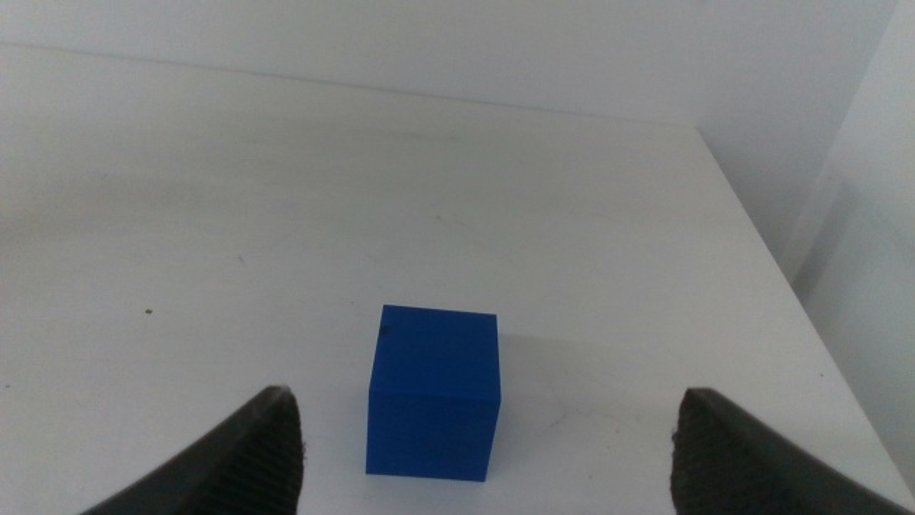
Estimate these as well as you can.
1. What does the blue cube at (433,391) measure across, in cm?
4.7 cm
